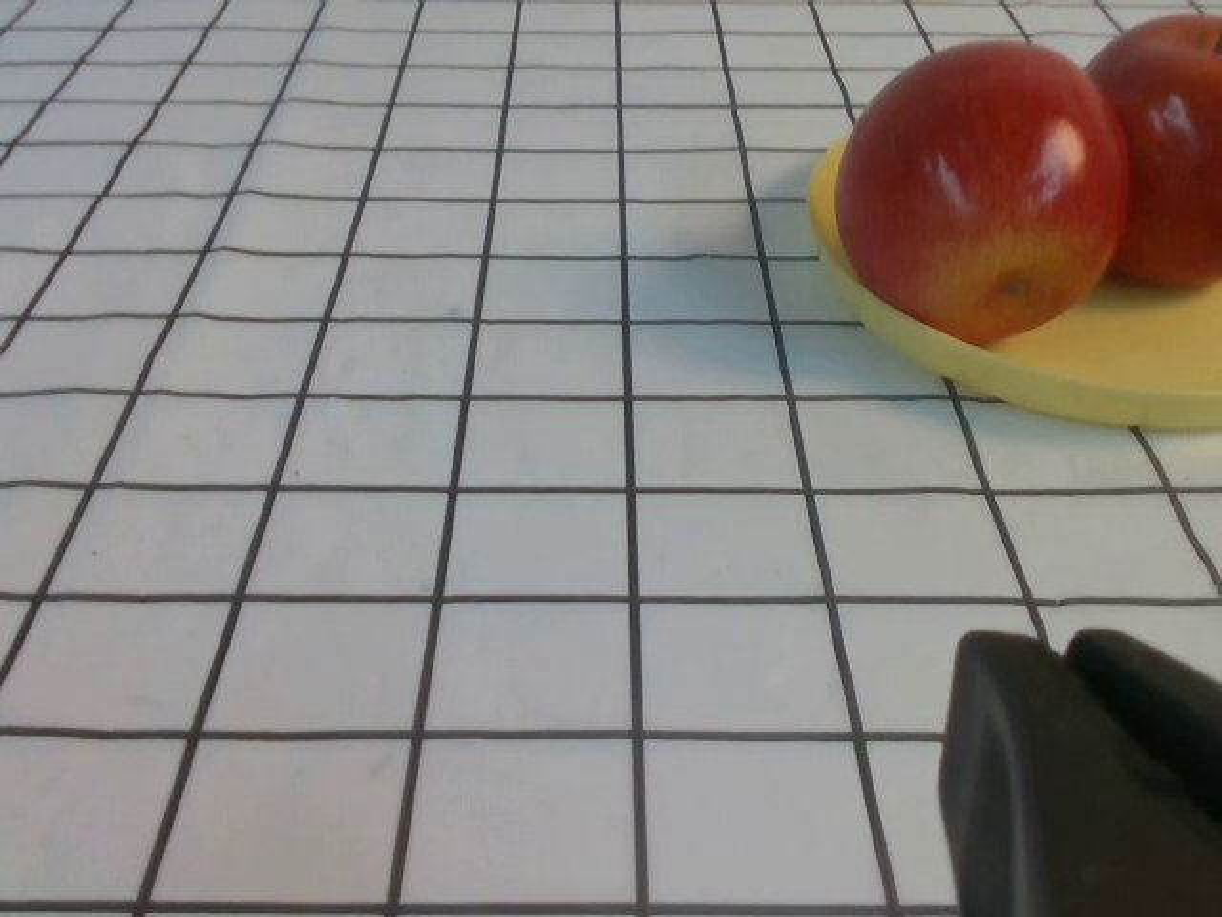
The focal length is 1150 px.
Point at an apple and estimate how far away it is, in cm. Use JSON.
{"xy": [982, 182], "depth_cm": 30.4}
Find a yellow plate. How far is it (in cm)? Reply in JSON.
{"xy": [1131, 358], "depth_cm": 35.0}
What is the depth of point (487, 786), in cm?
24.3
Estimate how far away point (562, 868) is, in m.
0.23
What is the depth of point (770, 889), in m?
0.23
